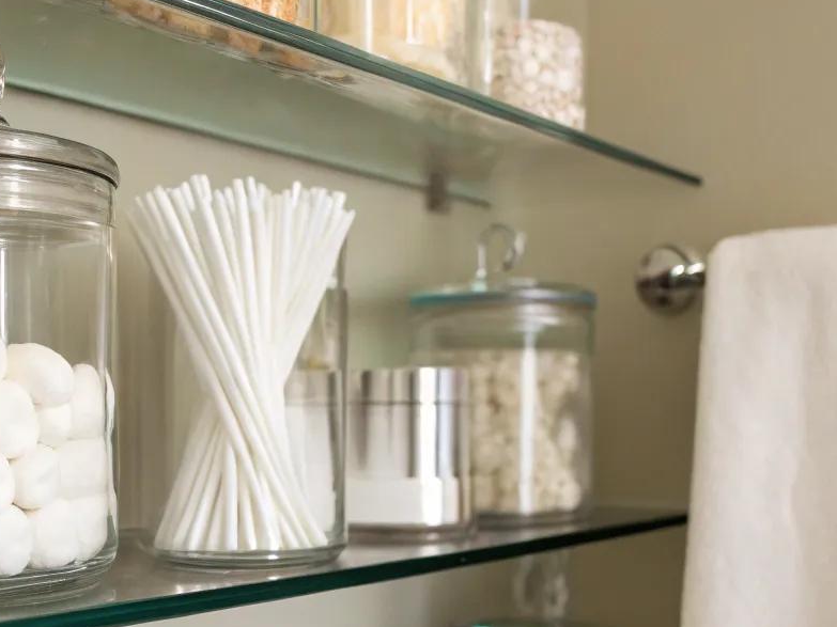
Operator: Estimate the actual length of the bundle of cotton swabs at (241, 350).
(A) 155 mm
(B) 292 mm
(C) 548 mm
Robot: A
